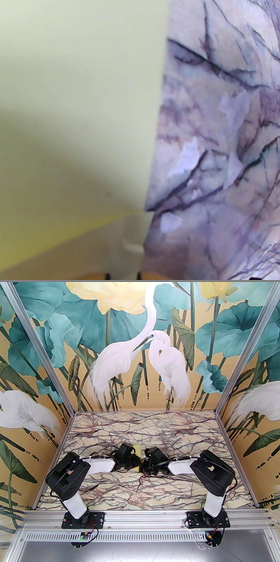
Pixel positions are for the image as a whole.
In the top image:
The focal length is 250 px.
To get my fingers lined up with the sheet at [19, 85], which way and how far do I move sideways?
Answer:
The left/right gap between the gripper fingers and the sheet at [19, 85] measures 2.3 cm left.
